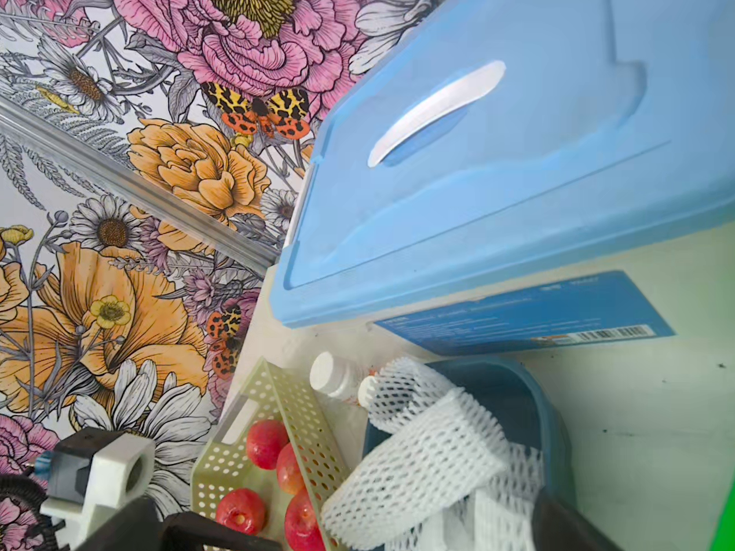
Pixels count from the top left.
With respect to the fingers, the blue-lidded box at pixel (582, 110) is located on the right.
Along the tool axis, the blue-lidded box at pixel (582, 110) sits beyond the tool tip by 0.125m.
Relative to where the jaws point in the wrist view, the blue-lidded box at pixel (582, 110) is 0.078m up.
